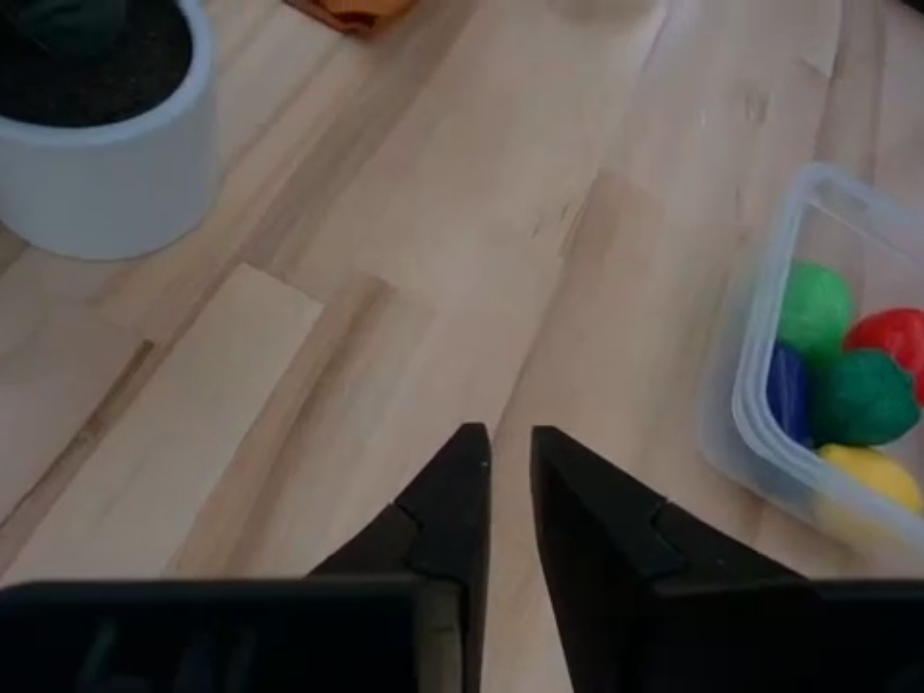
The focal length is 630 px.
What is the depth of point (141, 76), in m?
0.211
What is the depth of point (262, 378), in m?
0.258
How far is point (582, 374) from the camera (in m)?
0.303
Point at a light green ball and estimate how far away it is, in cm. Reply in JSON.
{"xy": [817, 310], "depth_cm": 30.3}
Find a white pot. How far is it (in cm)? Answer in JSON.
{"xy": [101, 189], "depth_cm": 21.6}
